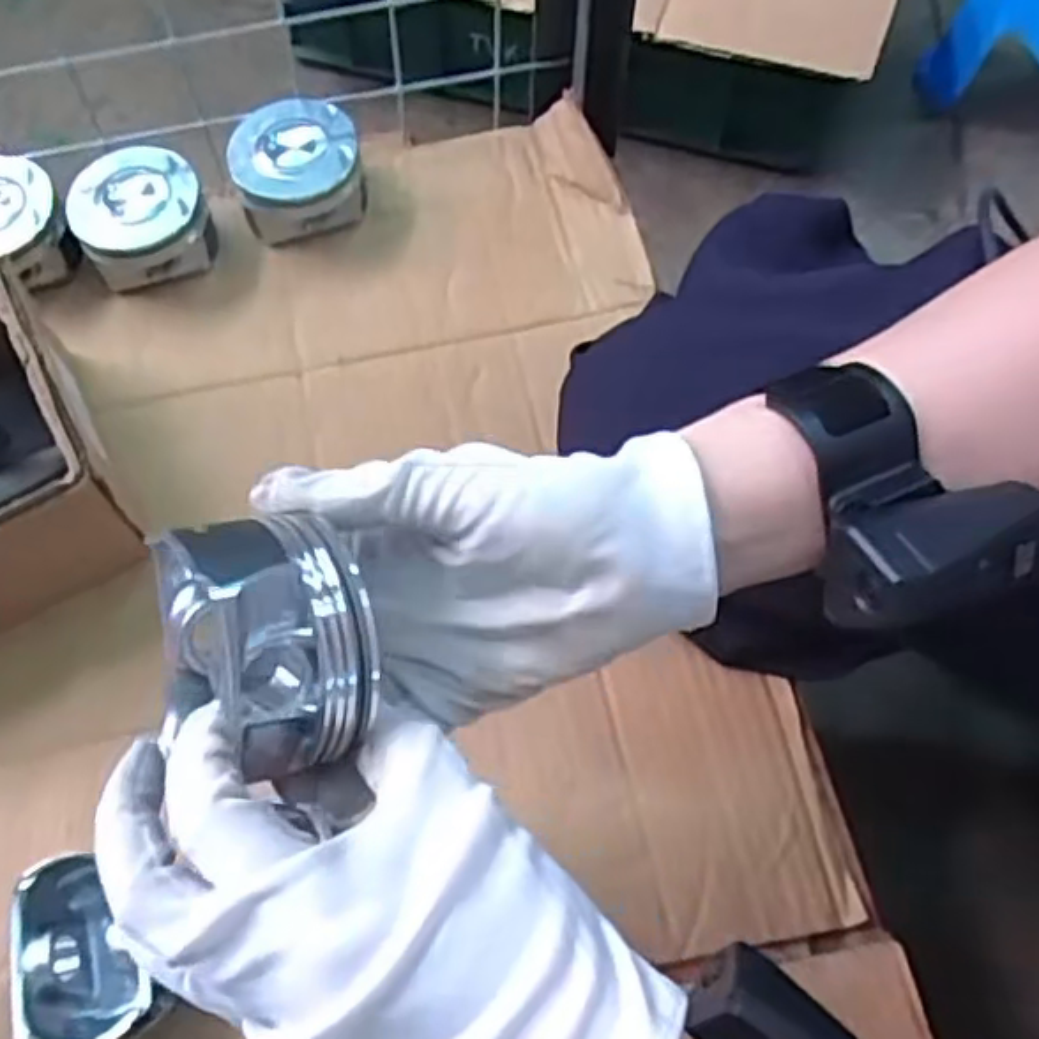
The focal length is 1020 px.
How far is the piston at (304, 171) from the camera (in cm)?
61.2
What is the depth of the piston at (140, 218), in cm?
60.2
